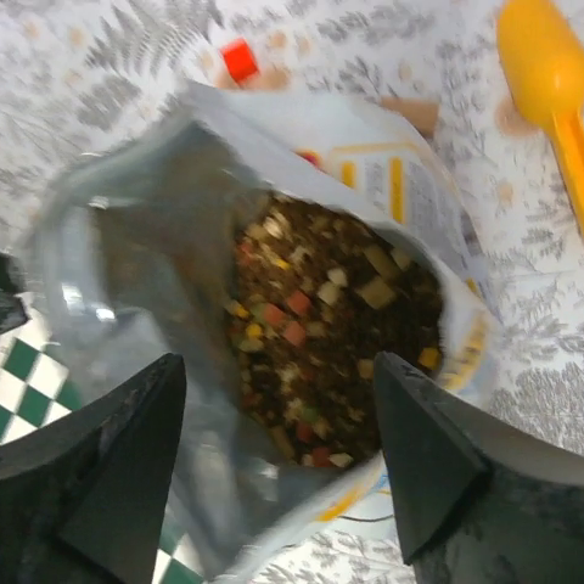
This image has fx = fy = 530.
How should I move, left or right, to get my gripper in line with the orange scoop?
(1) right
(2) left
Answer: 1
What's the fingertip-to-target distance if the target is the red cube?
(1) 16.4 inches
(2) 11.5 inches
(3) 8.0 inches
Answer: 1
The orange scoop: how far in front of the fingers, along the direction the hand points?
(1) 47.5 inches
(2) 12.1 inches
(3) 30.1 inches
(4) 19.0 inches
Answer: 2
